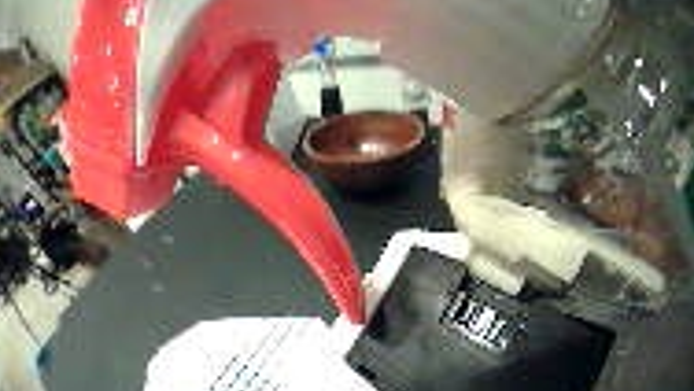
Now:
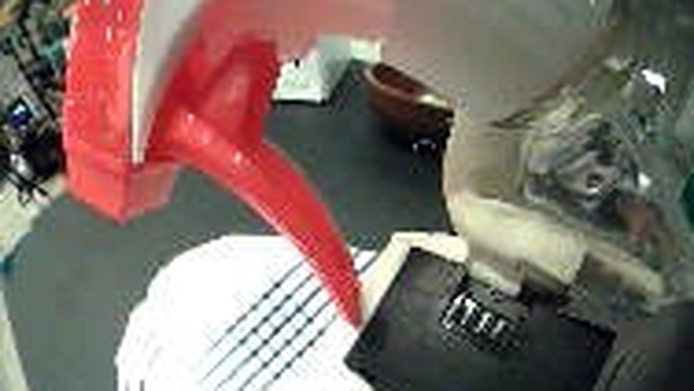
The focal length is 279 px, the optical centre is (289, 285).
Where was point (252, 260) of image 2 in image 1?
[220, 340]
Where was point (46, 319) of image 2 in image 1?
out of view
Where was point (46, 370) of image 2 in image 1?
out of view
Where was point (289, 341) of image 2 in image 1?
out of view
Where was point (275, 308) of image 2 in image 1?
[241, 375]
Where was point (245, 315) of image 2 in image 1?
[220, 383]
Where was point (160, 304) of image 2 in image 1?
[160, 381]
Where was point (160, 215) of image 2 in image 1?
[163, 303]
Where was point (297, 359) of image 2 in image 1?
out of view
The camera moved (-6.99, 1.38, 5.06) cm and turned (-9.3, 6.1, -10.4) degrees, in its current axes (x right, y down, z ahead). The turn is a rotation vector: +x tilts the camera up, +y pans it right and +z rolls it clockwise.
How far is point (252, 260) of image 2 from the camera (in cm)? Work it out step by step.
In image 1: (220, 340)
Lens distortion: small
Corrected for the turn = (220, 340) rotated by (9.3, -6.1, 10.4) degrees = (184, 279)
Disparity in x = 184 − 252 = -68 px
Pixels from centre = 184 − 289 = -105 px
Depth = (focal length × move right − pixels from centre × move ahead) ÷ disparity = (279 × (-6.99) − (-105) × 5.06) ÷ (-68) = (-1950.21 − (-531.3)) ÷ (-68) = -1418.91 ÷ (-68) = 20.9 cm
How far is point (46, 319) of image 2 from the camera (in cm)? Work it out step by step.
In image 1: out of view, so can't triangulate
Estimated depth ≈ 29.1 cm
